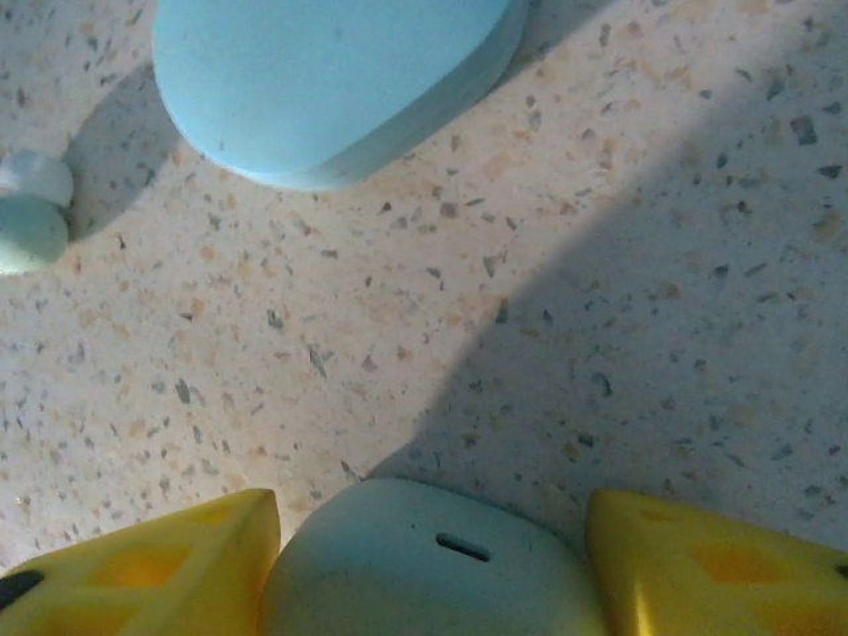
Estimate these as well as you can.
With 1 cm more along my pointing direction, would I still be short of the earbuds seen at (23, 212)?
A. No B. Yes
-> B.
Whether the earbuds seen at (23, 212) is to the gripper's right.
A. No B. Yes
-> A.
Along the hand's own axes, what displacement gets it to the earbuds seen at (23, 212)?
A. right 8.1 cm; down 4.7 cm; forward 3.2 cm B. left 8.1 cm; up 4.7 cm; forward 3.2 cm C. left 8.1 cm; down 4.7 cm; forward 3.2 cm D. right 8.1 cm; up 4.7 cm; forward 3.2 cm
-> B.
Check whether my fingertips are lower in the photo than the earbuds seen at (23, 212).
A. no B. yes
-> B.
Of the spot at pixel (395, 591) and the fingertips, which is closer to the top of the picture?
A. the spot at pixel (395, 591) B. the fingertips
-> B.
